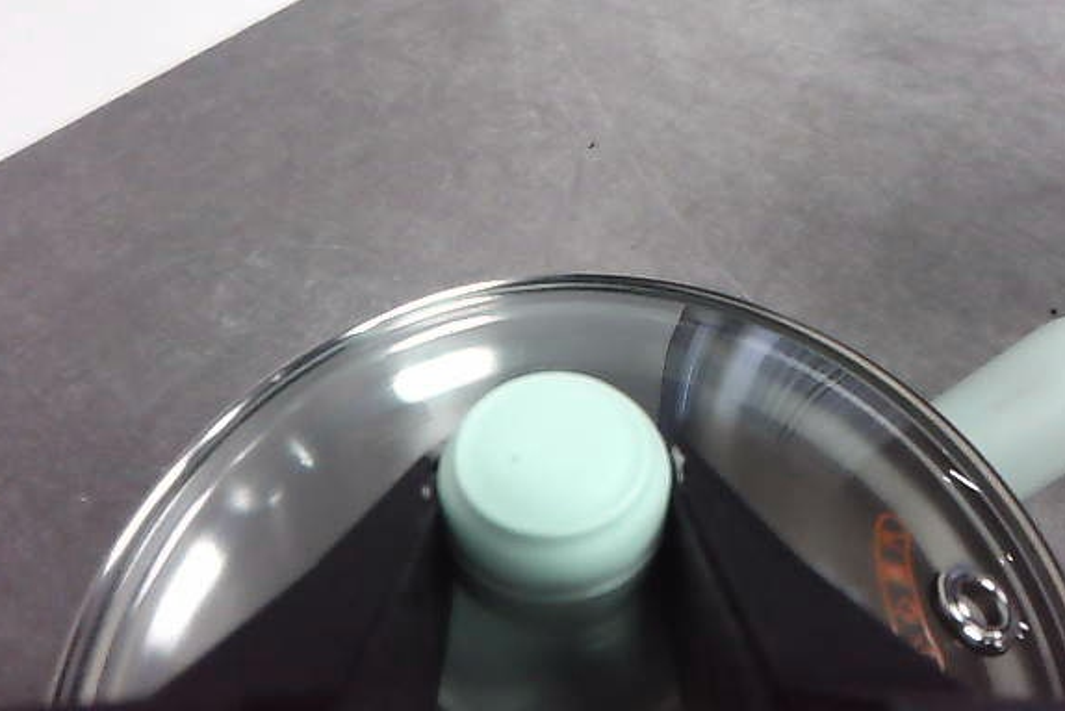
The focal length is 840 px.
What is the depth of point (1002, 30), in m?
0.561
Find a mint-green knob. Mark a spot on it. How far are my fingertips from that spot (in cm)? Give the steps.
Where the fingertips would meet: at (562, 469), depth ~ 12.3 cm
Mint-green knob: at (555, 461), depth ~ 10.8 cm
Forward = object depth - fingertip depth = 10.8 - 12.3 = -1.5 cm
Right of the fingertips ~ -0.1 cm
Down from the fingertips ~ -0.5 cm
Straight-line distance = sqrt(forward**2 + right**2 + down**2) = sqrt((-1.5)**2 + (-0.1)**2 + (-0.5)**2) = 1.6 cm
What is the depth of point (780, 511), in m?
0.154
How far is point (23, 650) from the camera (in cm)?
28.1
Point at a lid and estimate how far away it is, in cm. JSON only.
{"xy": [845, 461], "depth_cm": 15.7}
